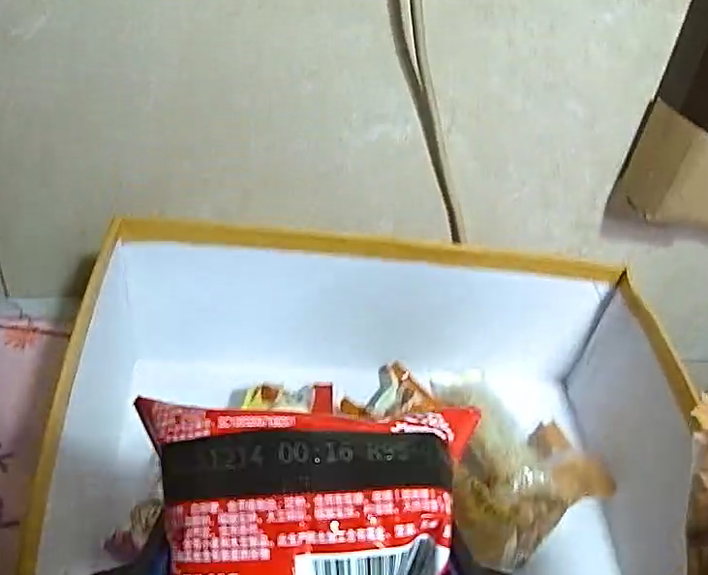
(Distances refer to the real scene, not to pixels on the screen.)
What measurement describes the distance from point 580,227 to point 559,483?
222mm

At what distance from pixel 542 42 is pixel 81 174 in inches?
12.47

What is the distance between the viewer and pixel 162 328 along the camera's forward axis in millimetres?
370

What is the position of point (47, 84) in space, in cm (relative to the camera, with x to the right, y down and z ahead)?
(-18.4, -13.2, 32.0)

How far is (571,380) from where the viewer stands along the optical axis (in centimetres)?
42.8

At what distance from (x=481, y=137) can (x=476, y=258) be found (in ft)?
0.340

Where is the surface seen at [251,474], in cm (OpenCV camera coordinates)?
(-1.8, 3.3, 9.9)

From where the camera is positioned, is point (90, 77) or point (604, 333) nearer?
point (90, 77)

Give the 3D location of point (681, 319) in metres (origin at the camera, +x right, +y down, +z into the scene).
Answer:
(0.356, 0.024, 0.578)

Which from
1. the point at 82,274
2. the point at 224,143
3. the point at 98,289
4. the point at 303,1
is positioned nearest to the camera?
the point at 98,289

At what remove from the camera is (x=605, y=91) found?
387mm

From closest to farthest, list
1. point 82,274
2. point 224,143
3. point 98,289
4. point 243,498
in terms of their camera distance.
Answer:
point 243,498
point 98,289
point 224,143
point 82,274

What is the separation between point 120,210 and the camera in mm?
392

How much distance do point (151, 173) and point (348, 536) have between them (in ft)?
1.099

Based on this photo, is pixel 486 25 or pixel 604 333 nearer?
pixel 486 25

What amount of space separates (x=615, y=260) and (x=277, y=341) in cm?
31.6

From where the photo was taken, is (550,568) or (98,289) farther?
(550,568)

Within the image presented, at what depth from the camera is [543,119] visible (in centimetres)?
39.8

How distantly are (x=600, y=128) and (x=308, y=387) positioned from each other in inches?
11.24

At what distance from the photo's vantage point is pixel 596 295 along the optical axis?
37.8 centimetres

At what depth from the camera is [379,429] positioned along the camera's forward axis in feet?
0.361

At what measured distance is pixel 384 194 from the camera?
42.4cm

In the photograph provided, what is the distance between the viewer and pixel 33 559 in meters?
0.169
